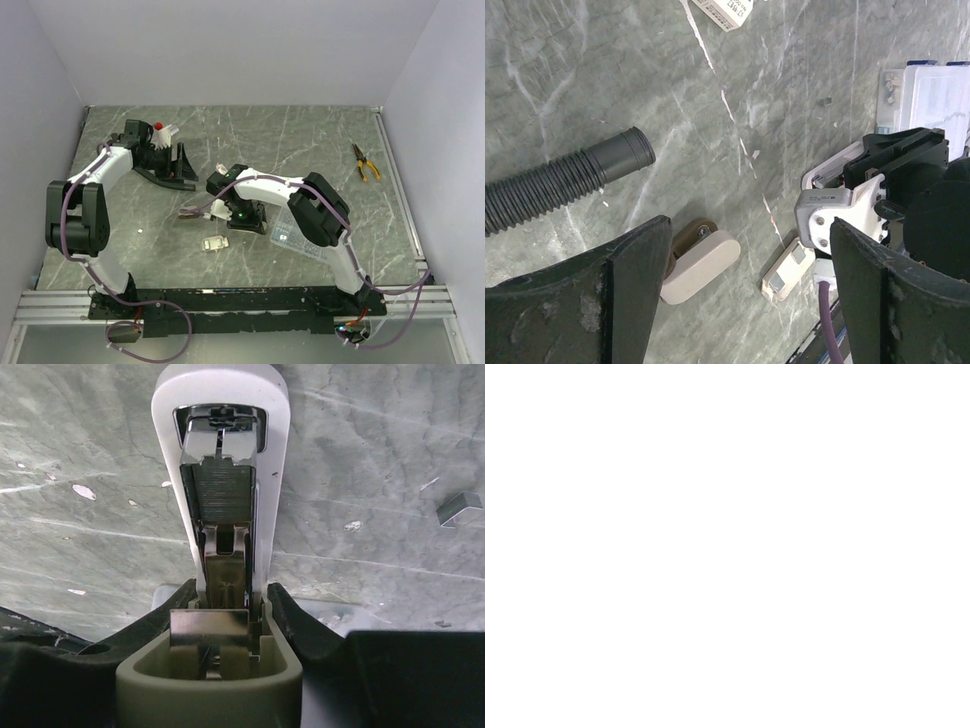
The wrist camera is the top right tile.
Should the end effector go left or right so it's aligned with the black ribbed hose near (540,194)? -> left
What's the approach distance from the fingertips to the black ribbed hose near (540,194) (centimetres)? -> 1.6 cm
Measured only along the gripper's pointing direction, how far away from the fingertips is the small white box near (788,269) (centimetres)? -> 6.5 cm
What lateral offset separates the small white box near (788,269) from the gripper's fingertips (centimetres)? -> right by 3.1 cm
